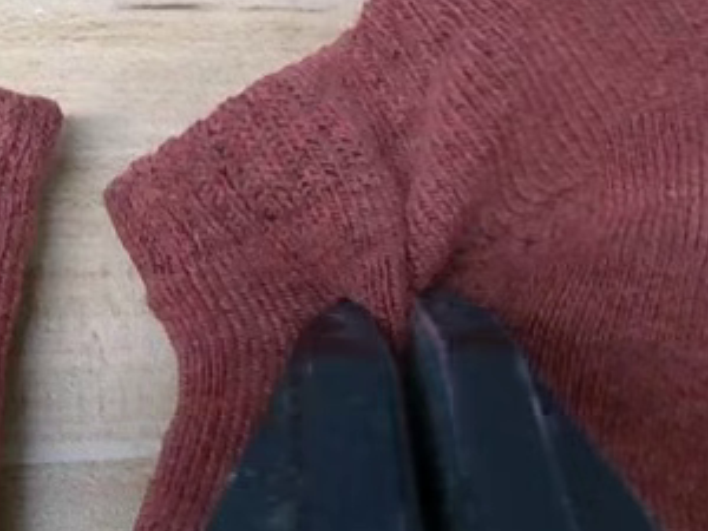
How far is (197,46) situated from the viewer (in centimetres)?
13.2

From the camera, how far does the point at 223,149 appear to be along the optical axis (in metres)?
0.108

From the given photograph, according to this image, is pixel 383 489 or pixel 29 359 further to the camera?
pixel 29 359

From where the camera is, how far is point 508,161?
0.108m

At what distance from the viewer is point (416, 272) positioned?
0.331 feet

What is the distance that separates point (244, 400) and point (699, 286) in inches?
2.00

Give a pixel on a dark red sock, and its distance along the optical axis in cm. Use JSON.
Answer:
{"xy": [565, 133], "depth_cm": 10.8}

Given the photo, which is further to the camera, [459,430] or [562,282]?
[562,282]

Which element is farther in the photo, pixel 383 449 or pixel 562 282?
pixel 562 282

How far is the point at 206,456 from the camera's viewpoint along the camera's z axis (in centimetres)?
9.5

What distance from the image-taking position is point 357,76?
11.1cm

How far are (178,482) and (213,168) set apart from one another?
3.6 centimetres

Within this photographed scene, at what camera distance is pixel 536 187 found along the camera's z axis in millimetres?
107

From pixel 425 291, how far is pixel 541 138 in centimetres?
2.4

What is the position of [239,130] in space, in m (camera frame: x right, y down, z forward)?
(-0.014, -0.016, 0.108)

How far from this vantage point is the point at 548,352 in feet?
0.323

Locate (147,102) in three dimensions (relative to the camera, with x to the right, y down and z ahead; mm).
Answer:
(-29, -23, 127)

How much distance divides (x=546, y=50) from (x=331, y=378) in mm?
53
